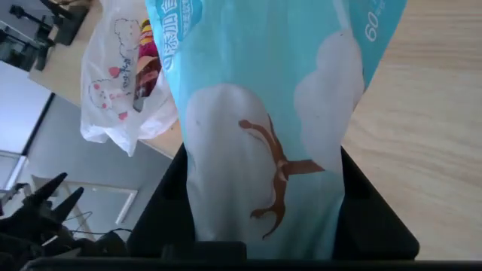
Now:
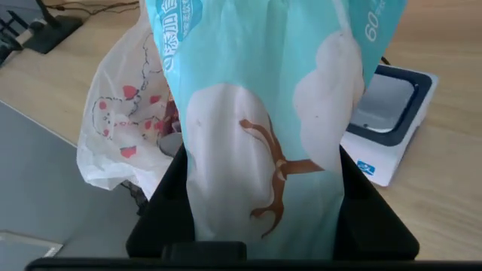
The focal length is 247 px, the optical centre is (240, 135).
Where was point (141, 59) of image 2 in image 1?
[115, 43]
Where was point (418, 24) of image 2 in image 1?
out of view
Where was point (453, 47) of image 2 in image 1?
out of view
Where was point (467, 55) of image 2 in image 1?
out of view
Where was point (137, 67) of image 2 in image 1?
[114, 50]
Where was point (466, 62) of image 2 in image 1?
out of view
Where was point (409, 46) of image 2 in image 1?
out of view
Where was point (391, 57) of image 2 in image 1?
out of view
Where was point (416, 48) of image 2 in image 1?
out of view
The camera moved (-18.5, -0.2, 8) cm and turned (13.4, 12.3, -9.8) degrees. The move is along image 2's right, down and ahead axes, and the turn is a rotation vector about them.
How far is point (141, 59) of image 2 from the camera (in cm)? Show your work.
In image 1: (115, 43)
Lens distortion: small
With the camera's turn undone = (115, 43) rotated by (-13.4, -12.3, 9.8) degrees = (67, 71)
Shift in x = 67 - 141 = -74 px
Pixels from centre = 67 - 240 = -173 px
Depth = (focal length * move right - pixels from centre * move ahead) / shift = (247 * (-18.5) - (-173) * 8) / (-74) = (-4569.5 - (-1384)) / (-74) = -3185.5 / (-74) = 43.0 cm
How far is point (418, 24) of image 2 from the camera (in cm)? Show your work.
In image 1: out of view, so can't triangulate
Estimated depth ≈ 39.1 cm
